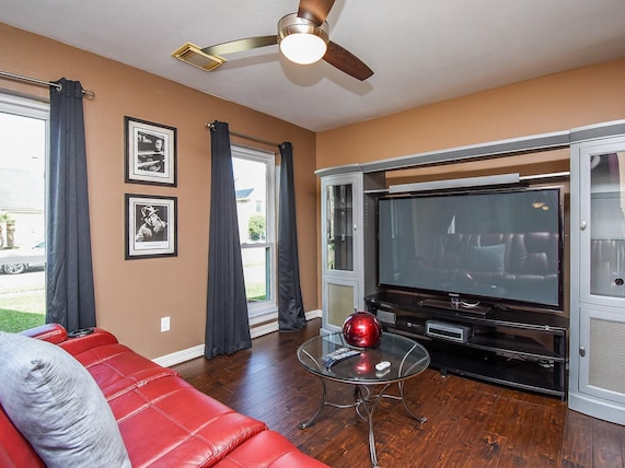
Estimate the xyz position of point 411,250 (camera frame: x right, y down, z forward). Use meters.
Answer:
(0.94, 0.16, 3.05)

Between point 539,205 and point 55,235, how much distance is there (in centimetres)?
343

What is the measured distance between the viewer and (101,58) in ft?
8.43

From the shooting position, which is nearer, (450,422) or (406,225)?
(450,422)

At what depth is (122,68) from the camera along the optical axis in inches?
105

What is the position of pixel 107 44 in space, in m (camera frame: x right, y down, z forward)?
(-1.46, -1.36, 2.40)

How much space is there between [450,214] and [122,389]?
257 centimetres

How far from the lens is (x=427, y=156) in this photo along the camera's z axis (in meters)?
2.81

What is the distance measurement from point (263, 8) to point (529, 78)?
231cm

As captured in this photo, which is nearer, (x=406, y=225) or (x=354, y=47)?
(x=354, y=47)

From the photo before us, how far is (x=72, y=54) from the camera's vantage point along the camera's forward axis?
8.02 ft

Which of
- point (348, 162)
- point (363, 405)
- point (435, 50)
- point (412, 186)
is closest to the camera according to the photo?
point (363, 405)

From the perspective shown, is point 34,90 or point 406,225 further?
point 406,225

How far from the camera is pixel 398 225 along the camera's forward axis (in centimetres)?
313

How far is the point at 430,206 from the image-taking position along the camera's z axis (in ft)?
9.51

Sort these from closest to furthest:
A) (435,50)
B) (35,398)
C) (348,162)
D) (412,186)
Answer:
(35,398), (435,50), (412,186), (348,162)

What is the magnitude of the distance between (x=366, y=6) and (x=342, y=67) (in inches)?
14.5

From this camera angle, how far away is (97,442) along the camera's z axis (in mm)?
893

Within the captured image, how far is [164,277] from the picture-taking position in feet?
9.58

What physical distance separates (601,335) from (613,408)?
0.44m

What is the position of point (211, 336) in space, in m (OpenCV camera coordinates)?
(-0.93, 0.95, 3.07)

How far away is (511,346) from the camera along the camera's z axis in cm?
242

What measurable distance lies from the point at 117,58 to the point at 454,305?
3361mm
